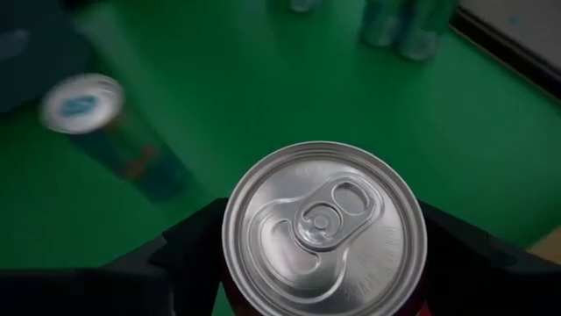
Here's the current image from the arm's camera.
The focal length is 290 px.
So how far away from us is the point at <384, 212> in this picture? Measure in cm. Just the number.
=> 7.9
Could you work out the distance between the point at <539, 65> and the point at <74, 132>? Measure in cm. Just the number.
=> 49.9
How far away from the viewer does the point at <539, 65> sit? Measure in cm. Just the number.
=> 35.5
